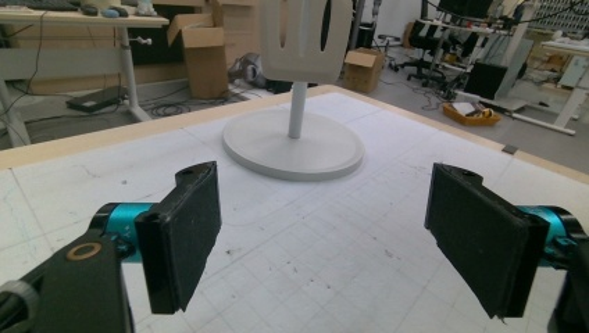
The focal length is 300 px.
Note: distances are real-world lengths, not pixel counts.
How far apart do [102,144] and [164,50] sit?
243.5 cm

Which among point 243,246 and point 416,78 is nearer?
point 243,246

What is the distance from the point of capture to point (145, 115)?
1.88 metres

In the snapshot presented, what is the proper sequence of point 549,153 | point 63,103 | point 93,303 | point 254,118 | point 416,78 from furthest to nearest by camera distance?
1. point 416,78
2. point 549,153
3. point 63,103
4. point 254,118
5. point 93,303

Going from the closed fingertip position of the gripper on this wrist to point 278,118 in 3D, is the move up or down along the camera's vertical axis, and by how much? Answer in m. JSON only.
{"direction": "up", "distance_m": 0.088}

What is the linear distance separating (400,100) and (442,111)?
1.394 feet

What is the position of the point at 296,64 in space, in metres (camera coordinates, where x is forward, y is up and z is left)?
(0.376, 0.127, -0.002)

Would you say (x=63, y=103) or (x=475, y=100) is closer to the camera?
(x=63, y=103)

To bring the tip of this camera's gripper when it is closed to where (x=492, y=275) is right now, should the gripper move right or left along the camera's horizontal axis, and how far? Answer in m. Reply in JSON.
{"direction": "right", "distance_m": 0.038}

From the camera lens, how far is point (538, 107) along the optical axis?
3.46 metres

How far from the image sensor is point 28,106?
1926 mm

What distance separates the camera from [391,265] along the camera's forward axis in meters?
0.27

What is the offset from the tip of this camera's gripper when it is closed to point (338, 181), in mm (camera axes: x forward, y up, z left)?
(268, -11, -45)

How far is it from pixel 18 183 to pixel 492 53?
4.30 metres

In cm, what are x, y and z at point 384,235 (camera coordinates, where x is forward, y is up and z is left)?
(30.4, -6.9, -9.0)

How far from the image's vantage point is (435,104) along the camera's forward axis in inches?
123.11

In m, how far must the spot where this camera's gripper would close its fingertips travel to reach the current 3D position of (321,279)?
0.16

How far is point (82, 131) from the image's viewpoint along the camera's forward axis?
5.692 feet

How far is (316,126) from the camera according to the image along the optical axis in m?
0.49

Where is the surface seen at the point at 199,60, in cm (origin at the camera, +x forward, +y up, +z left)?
(223.3, 79.0, 70.8)

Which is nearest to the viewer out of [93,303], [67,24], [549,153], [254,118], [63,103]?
[93,303]

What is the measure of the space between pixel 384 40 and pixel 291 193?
499.9 centimetres

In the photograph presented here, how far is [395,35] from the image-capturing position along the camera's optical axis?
471.1 centimetres

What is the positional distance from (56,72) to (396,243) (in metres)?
2.06

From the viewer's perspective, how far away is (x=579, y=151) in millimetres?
2490

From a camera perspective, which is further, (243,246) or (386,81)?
(386,81)

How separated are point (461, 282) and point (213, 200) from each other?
0.26 meters
